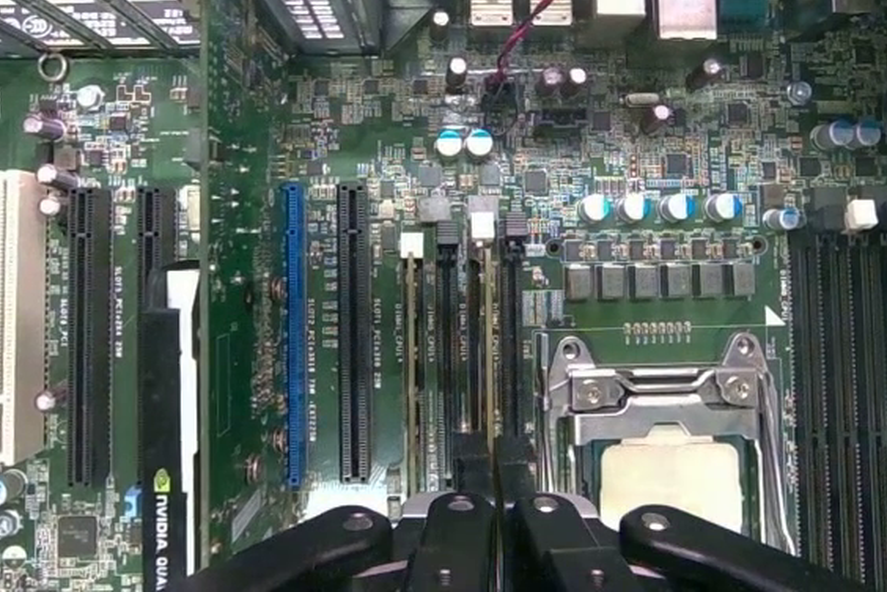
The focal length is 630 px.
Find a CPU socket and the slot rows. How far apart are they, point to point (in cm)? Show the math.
CPU socket: at (667, 466), depth ≈ 18.9 cm
Slot rows: at (449, 356), depth ≈ 19.4 cm
Offset across the image ≈ 7.4 cm
Depth offset = 19.4 − 18.9 = 0.5 cm
Total distance = √(offset across the image² + depth offset²) = √(7.4² + 0.5²) = 7.4 cm
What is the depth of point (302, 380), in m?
0.193
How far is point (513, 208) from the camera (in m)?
0.199
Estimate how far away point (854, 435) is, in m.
0.194
